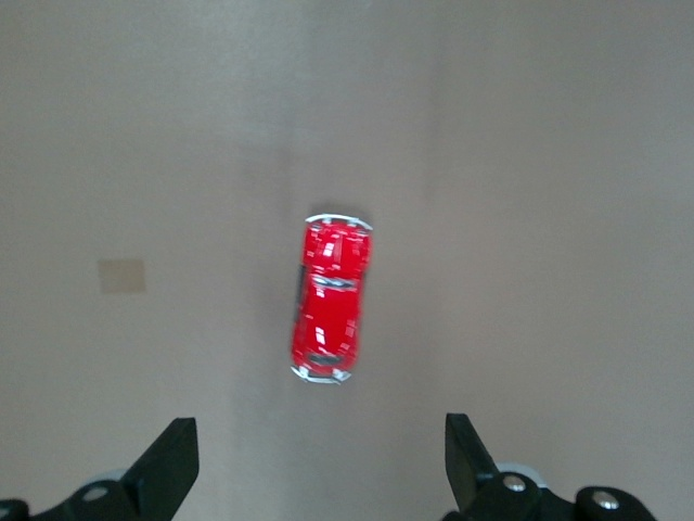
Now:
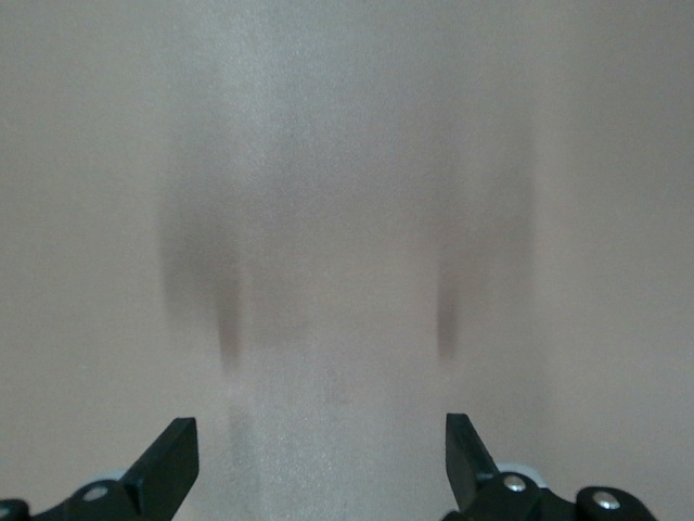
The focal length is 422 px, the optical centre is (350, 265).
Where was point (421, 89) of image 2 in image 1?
[392, 342]
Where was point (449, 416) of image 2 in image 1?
on the gripper
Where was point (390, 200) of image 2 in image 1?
[367, 398]
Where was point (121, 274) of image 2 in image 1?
[212, 426]
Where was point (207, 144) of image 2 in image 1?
[271, 361]
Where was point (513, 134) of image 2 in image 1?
[437, 369]
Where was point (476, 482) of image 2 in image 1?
on the gripper
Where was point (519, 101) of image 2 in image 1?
[443, 352]
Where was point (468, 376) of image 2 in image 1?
[397, 492]
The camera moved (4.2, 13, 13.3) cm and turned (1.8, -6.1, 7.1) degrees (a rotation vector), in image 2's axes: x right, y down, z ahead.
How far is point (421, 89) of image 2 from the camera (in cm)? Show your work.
Same point in image 1: (392, 342)
Lens distortion: small
With the camera's turn undone = (392, 342) rotated by (-1.8, 6.1, -7.1) degrees = (449, 348)
Disparity in y = 348 - 89 = 259 px
Pixels from centre = 348 - 265 = 83 px
Depth = (focal length * move down - pixels from centre * move ahead) / disparity = (422 * 13 - 83 * 13.3) / 259 = (5486 - 1103.9) / 259 = 4382.1 / 259 = 16.9 cm
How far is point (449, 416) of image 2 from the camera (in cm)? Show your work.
Same point in image 1: it moves with the camera, so can't triangulate
Depth ≈ 14.5 cm
